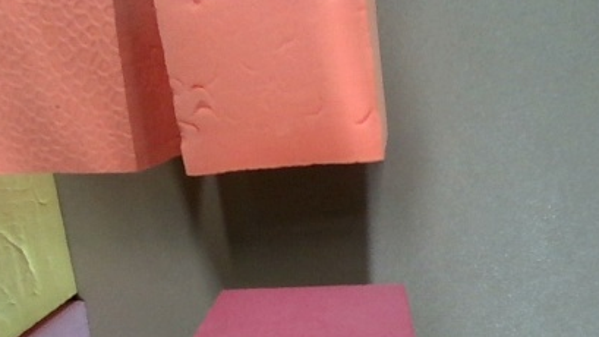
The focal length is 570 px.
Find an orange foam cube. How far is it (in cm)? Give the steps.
Location: (267, 22)
Endpoints: (168, 73), (377, 42)
Size in the image = sqrt((377 - 168)^2 + (73 - 42)^2) = 211 px
True size: about 6.0 cm
Depth = focal length * true size / size in the image = 570 * 6.0 / 211 = 16.2 cm
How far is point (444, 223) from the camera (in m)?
0.225
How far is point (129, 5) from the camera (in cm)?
16.3
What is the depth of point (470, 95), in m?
0.210
